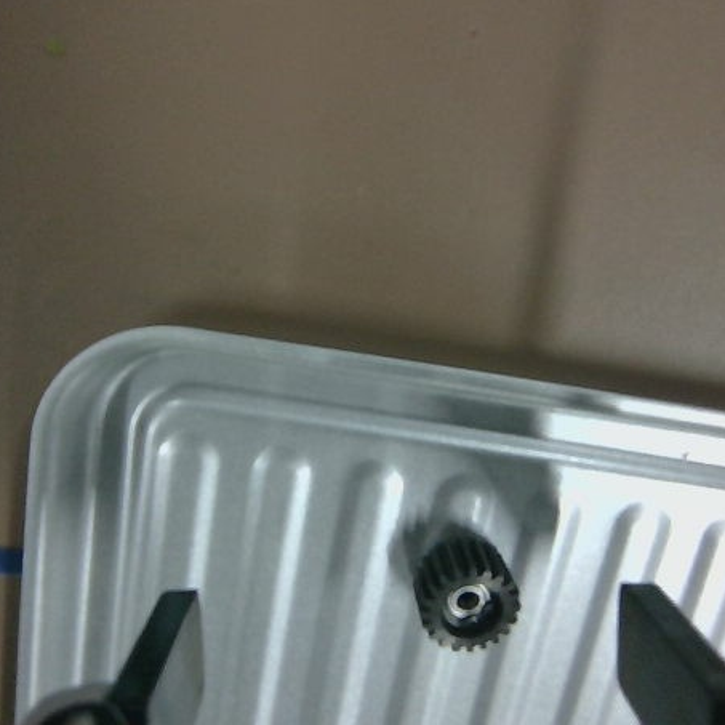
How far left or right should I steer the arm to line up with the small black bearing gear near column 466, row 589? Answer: It's 12 mm right.
